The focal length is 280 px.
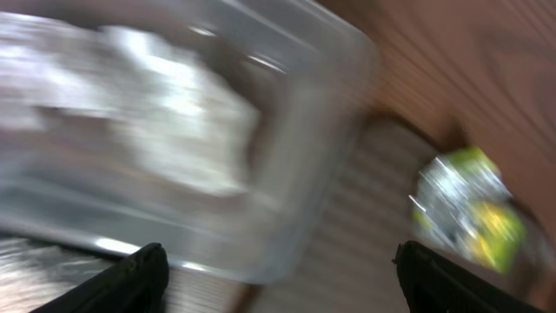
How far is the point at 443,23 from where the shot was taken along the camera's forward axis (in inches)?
9.96

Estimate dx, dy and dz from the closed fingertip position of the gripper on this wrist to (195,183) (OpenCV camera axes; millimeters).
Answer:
(-64, -13, 123)

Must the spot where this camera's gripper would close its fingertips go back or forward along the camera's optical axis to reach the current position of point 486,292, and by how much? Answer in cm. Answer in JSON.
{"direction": "back", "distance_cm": 3.2}

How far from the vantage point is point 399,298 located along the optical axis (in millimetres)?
288

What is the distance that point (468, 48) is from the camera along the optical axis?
0.264m

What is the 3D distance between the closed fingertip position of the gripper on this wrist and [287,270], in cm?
16.8

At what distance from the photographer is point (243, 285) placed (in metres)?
0.242

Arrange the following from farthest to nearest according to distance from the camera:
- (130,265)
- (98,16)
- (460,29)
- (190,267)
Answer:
(460,29) → (190,267) → (98,16) → (130,265)

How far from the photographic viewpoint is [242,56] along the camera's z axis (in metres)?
0.213

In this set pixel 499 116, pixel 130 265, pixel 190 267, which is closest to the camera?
pixel 130 265

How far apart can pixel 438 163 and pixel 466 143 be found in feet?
0.127

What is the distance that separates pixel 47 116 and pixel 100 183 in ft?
0.181

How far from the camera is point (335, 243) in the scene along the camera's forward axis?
25.8cm

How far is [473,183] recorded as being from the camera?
28.6cm

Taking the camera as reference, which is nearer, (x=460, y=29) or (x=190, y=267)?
(x=190, y=267)

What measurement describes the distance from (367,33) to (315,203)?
5.92 inches

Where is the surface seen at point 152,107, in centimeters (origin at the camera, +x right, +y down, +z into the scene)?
(-9.1, -3.5, 20.0)

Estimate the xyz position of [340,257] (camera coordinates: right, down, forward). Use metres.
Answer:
(0.057, 0.094, 0.262)

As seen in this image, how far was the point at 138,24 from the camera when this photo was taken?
189mm

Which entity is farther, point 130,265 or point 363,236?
point 363,236

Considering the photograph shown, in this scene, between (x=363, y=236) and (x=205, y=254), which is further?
(x=363, y=236)

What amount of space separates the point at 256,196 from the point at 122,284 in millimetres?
161

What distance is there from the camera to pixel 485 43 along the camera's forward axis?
268mm

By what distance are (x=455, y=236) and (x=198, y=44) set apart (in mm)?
307

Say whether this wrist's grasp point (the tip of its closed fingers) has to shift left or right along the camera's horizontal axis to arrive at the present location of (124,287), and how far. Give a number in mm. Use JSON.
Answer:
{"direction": "left", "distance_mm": 41}

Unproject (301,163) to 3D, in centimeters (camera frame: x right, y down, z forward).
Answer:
(1.8, 0.5, 23.9)

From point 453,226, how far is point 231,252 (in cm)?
22.8
